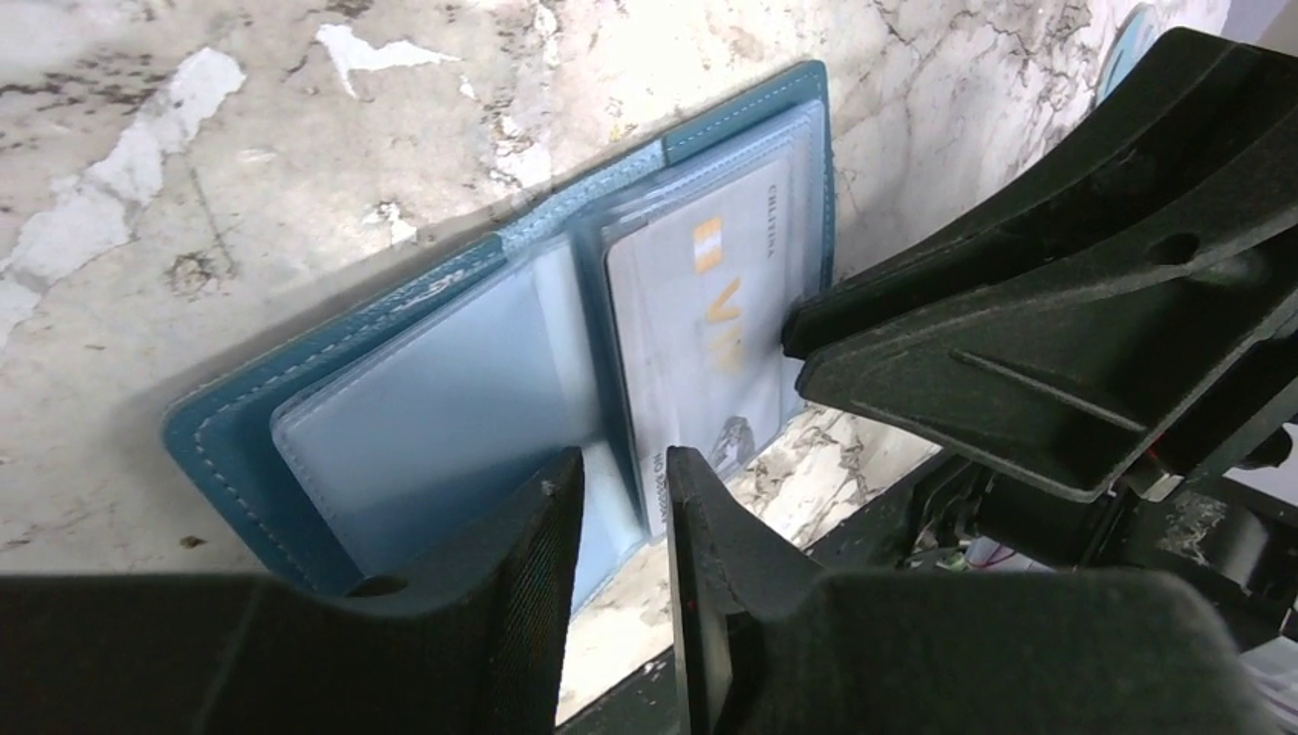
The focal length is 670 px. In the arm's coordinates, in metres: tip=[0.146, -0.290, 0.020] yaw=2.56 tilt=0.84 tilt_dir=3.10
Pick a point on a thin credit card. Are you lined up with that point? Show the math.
Thin credit card: at (700, 290)
Going straight down, the gripper lands at: (602, 445)
Offset right in the picture: about 0.026 m
Offset up in the picture: about 0.033 m
Picture right, in the arm's axes = (cos(yaw), sin(yaw)) = (cos(2.56), sin(2.56)) = (-0.836, 0.549)
Picture up, in the arm's axes = (-sin(yaw), cos(yaw)) = (-0.549, -0.836)
Move = offset right * picture right + offset up * picture up = 0.026 * (-0.836, 0.549) + 0.033 * (-0.549, -0.836) = (-0.040, -0.013) m
New position = tip + move = (0.146, -0.290) + (-0.040, -0.013) = (0.106, -0.303) m
Length of the move = sqrt((-0.040)^2 + (-0.013)^2) = 0.042 m
Lined up (within 0.02 m)? 0.042 >= 0.02, so no
